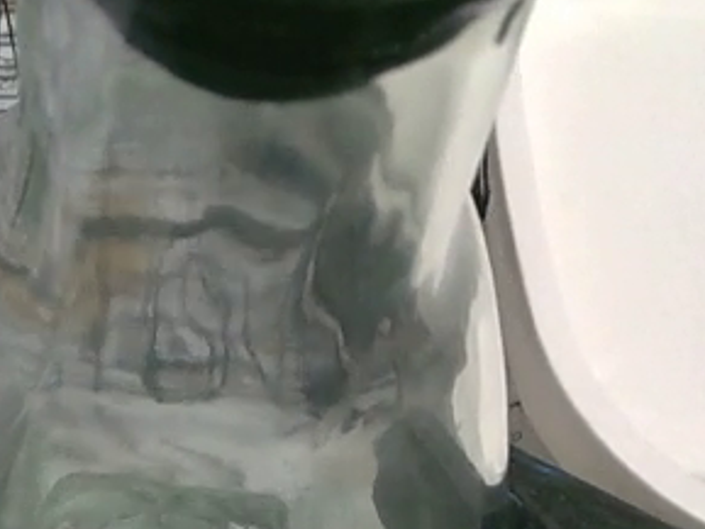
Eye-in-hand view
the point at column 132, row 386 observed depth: 90 millimetres
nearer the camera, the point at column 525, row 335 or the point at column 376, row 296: the point at column 376, row 296
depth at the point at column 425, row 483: 97 millimetres
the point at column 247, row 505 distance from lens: 93 millimetres
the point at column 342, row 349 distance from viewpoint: 92 millimetres
